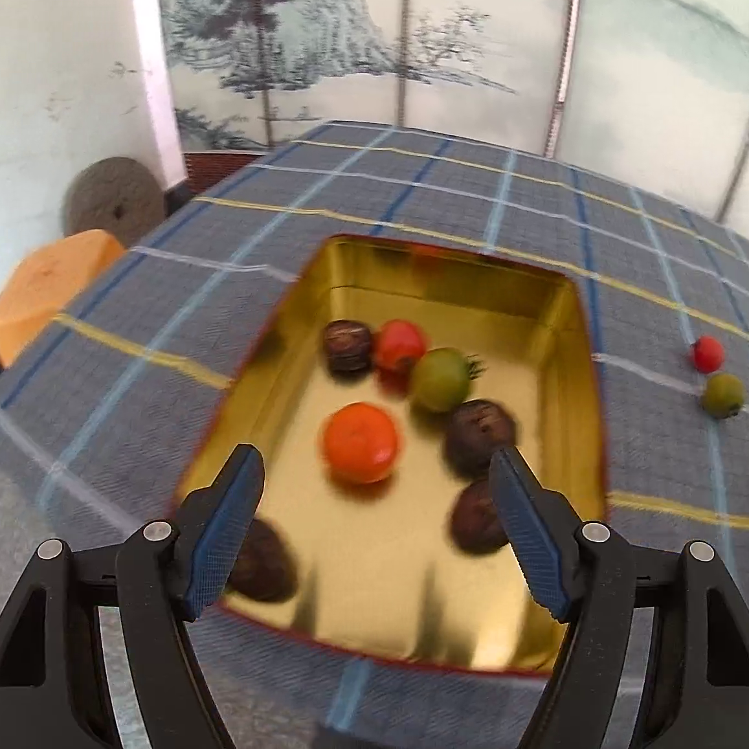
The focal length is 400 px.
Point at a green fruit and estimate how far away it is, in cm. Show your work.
Location: (443, 376)
Edges: (426, 409), (457, 350)
Size in pixels = √((457 - 426)² + (409 - 350)²) = 67 px
Real size ≈ 3.7 cm
Distance from the camera = focal length × real size / size in pixels = 400 × 3.7 / 67 = 22.1 cm
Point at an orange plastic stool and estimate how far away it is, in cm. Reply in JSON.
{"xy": [57, 270], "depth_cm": 61.5}
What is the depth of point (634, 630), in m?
0.132
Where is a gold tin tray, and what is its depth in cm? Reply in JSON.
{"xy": [389, 586], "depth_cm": 16.1}
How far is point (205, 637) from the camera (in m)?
0.137
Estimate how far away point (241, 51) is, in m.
1.046
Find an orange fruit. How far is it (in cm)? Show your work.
Location: (360, 434)
Edges: (360, 402), (360, 483)
Size in pixels = 483 - 402 = 81 px
Real size ≈ 4.0 cm
Distance from the camera = focal length × real size / size in pixels = 400 × 4.0 / 81 = 19.8 cm
